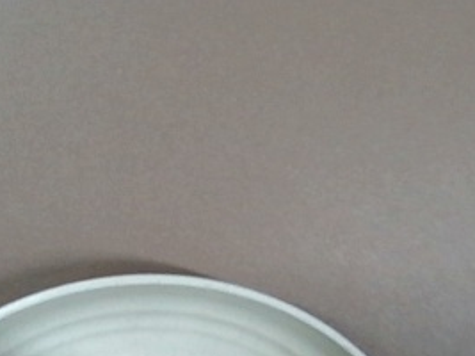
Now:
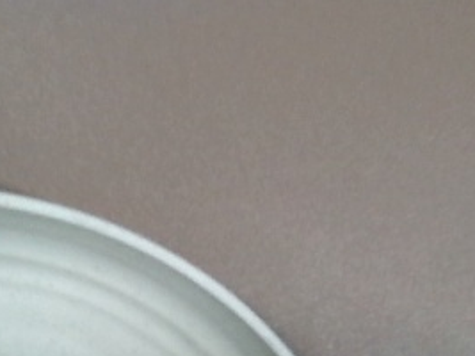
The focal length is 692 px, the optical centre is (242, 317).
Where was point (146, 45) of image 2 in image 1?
[229, 141]
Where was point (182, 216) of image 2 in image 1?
[270, 260]
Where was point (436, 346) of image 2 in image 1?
out of view
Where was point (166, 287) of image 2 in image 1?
[268, 318]
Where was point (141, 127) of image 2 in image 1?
[233, 200]
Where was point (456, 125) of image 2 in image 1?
[471, 157]
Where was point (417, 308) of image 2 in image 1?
[456, 302]
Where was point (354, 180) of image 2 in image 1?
[396, 213]
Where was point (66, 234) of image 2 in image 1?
[196, 292]
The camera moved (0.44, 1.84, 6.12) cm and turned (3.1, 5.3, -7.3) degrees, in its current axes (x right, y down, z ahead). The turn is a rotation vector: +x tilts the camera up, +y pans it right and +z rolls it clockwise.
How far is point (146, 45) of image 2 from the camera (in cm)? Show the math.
Same point in image 1: (229, 141)
Lens distortion: small
Without the rotation = (229, 141) rotated by (-3.1, -5.3, 7.3) degrees = (185, 175)
Parallax in y = 175 - 45 = 130 px
Pixels from centre = 175 - 317 = -142 px
Depth = (focal length * move down - pixels from centre * move ahead) / parallax = (692 * 1.84 - (-142) * 6.12) / 130 = (1273.28 - (-869.04)) / 130 = 2142.32 / 130 = 16.5 cm
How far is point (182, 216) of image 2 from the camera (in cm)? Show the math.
Same point in image 1: (270, 260)
Lens distortion: small
Without the rotation = (270, 260) rotated by (-3.1, -5.3, 7.3) degrees = (211, 297)
Parallax in y = 297 - 216 = 81 px
Pixels from centre = 297 - 317 = -20 px
Depth = (focal length * move down - pixels from centre * move ahead) / parallax = (692 * 1.84 - (-20) * 6.12) / 81 = (1273.28 - (-122.4)) / 81 = 1395.68 / 81 = 17.2 cm
